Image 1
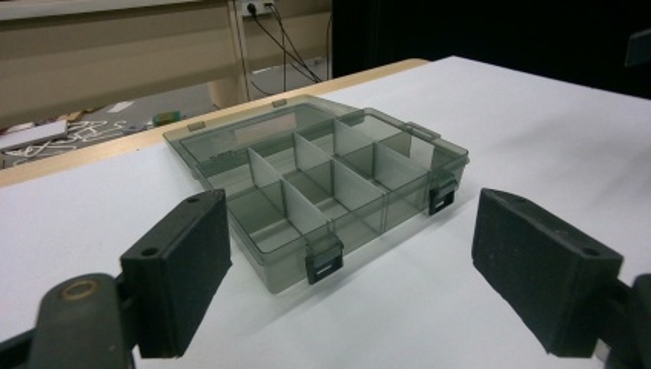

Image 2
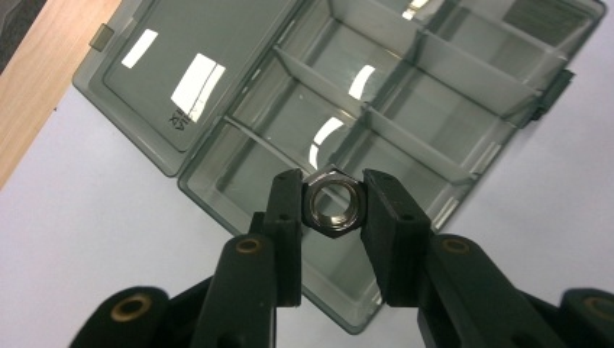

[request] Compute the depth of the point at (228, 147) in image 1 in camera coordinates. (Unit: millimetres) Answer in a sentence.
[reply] Its depth is about 384 millimeters.
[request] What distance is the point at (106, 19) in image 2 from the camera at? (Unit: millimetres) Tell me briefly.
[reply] 277 millimeters or so.
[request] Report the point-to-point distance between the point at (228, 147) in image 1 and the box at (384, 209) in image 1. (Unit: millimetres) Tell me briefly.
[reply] approx 219 millimeters
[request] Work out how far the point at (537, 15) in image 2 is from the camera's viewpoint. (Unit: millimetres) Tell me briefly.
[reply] 163 millimeters.
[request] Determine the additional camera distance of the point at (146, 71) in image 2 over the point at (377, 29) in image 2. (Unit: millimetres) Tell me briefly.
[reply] Looks like 47 millimeters.
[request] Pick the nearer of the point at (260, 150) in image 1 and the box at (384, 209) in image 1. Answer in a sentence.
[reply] It looks like the box at (384, 209) in image 1 is nearer.
